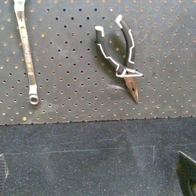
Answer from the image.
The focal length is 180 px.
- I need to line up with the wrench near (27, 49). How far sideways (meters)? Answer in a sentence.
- Compared with the fingertips, the wrench near (27, 49) sits off to the side by 0.115 m to the left.
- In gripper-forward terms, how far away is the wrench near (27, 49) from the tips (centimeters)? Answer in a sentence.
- Along the gripper's pointing direction, the wrench near (27, 49) lies ahead of the fingertips by 22.5 cm.
